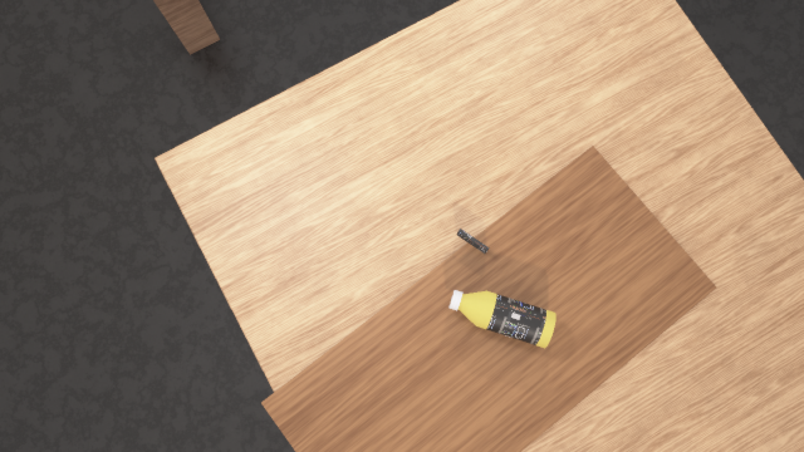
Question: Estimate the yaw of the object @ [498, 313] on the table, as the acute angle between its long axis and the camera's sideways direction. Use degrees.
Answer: 18

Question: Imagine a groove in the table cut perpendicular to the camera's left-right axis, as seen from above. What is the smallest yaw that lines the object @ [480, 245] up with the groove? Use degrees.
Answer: 56

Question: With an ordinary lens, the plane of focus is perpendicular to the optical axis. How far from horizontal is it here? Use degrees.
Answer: 12

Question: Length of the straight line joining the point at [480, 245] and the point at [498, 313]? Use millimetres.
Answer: 114

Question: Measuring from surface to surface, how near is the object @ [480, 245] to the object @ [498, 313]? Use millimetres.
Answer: 62

